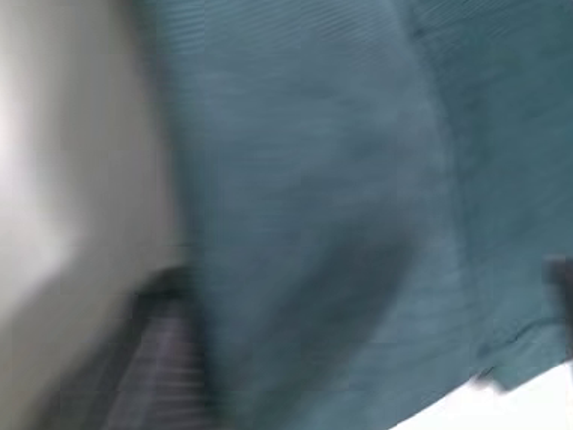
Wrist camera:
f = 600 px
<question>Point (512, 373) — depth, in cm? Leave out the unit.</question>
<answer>14.5</answer>
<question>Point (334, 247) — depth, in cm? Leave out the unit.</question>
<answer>9.1</answer>
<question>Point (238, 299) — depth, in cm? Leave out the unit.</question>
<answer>8.0</answer>
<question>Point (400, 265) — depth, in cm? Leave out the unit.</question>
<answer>10.1</answer>
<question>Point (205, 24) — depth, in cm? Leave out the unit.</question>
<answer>8.1</answer>
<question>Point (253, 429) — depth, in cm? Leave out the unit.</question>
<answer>9.1</answer>
